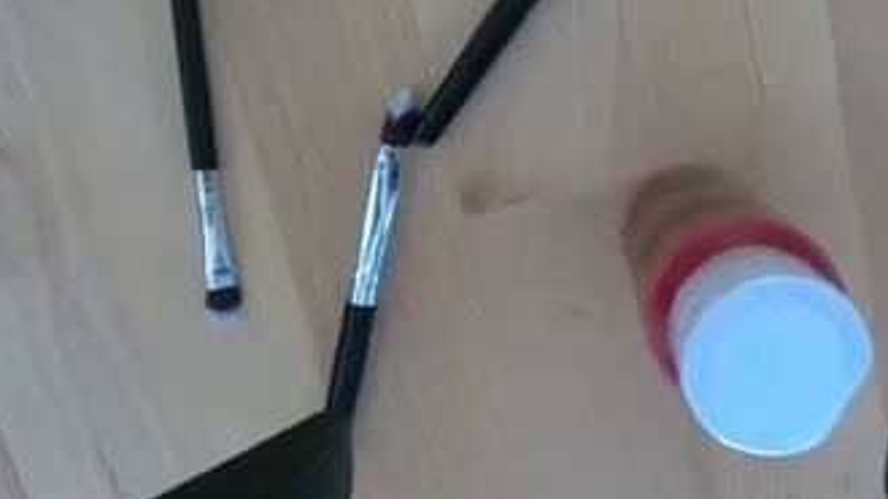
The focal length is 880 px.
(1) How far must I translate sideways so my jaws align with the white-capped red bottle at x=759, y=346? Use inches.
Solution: 0.7 to the right
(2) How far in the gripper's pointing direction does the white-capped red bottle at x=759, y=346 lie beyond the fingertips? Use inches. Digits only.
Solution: 0.6
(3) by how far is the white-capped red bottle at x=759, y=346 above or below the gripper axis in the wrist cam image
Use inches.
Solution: 0.3 up
